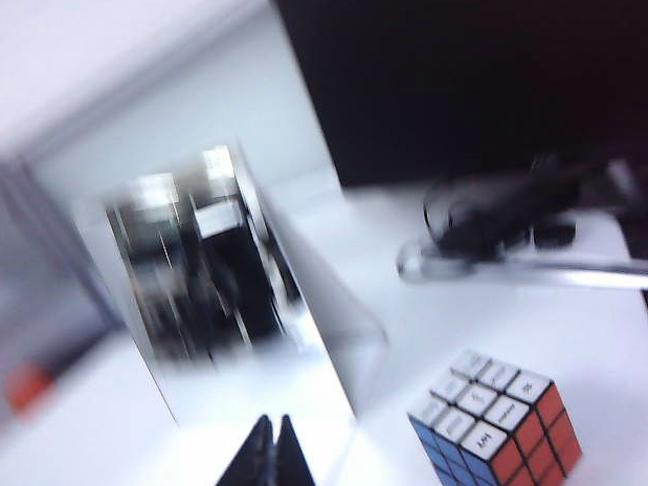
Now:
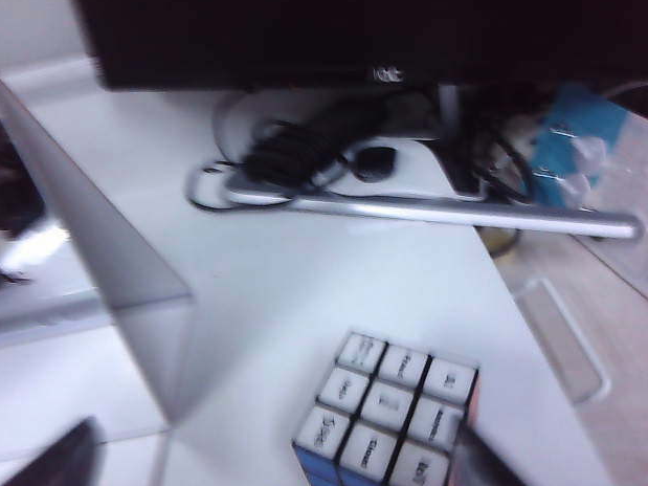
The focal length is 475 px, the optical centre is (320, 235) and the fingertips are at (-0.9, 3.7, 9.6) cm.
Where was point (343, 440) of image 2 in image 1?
[440, 417]
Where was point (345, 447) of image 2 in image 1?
[441, 422]
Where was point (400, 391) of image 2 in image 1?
[488, 391]
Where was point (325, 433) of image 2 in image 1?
[429, 411]
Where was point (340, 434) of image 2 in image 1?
[438, 412]
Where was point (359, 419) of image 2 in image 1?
[455, 406]
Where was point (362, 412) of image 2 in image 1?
[459, 402]
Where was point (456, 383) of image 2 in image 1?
[532, 389]
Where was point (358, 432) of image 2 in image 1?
[452, 413]
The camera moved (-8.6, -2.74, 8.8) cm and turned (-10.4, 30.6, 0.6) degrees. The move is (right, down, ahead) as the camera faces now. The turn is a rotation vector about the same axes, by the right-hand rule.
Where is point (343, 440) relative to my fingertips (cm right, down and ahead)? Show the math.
Same point in image 1: (440, 417)
Lens distortion: small
Corrected for the turn = (440, 417) rotated by (10.4, -30.6, -0.6) degrees = (181, 323)
Disparity in x = 181 - 343 = -162 px
Pixels from centre = 181 - 320 = -139 px
Depth = (focal length * move right - pixels from centre * move ahead) / disparity = (475 * (-8.6) - (-139) * 8.8) / (-162) = (-4085 - (-1223.2)) / (-162) = -2861.8 / (-162) = 17.7 cm
Right of the camera = (x - centre x) * depth / focal length = (343 - 320) * 17.7 / 475 = 0.9 cm
Down from the camera = (y - centre y) * depth / focal length = (440 - 235) * 17.7 / 475 = 7.6 cm
Offset = (right, down, depth) - fingertips = (0.9, 7.6, 17.7) - (-0.9, 3.7, 9.6) = (1.8, 3.9, 8.1) cm
Is that point where the fingertips would close? no
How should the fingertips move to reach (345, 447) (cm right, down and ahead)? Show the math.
Same point in image 1: (441, 422)
Lens distortion: small
Corrected for the turn = (441, 422) rotated by (10.4, -30.6, -0.6) degrees = (182, 328)
Disparity in x = 182 - 345 = -163 px
Pixels from centre = 182 - 320 = -138 px
Depth = (focal length * move right - pixels from centre * move ahead) / disparity = (475 * (-8.6) - (-138) * 8.8) / (-163) = (-4085 - (-1214.4)) / (-163) = -2870.6 / (-163) = 17.6 cm
Right of the camera = (x - centre x) * depth / focal length = (345 - 320) * 17.6 / 475 = 0.9 cm
Down from the camera = (y - centre y) * depth / focal length = (447 - 235) * 17.6 / 475 = 7.9 cm
Offset = (right, down, depth) - fingertips = (0.9, 7.9, 17.6) - (-0.9, 3.7, 9.6) = (1.8, 4.2, 8.0) cm
Is that point where the fingertips would close? no
